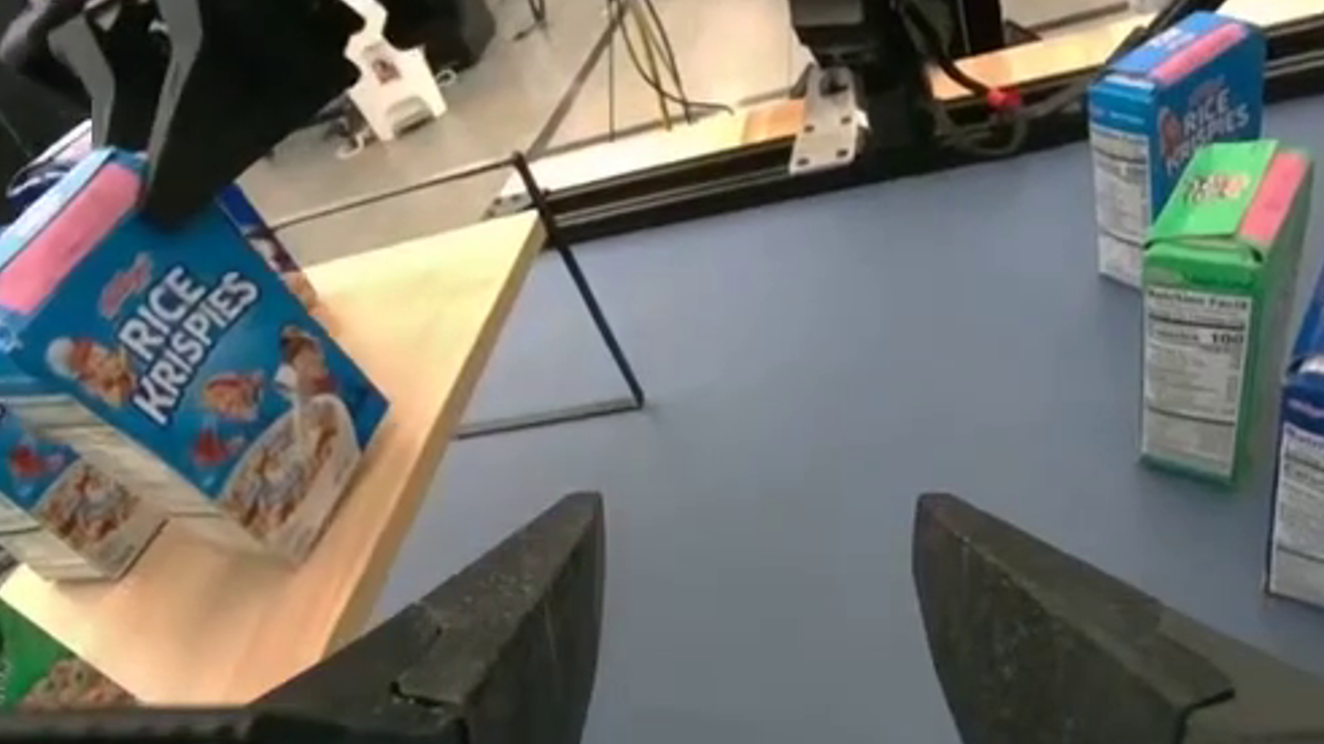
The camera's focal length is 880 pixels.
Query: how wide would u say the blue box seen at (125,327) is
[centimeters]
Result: About 8.4 centimeters
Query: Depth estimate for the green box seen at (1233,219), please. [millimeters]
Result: About 305 millimeters
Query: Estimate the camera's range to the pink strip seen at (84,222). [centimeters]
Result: About 25.4 centimeters
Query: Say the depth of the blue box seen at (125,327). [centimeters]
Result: About 26.0 centimeters
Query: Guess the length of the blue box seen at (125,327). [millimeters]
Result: About 132 millimeters
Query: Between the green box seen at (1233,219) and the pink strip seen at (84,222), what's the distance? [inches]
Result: About 14.7 inches
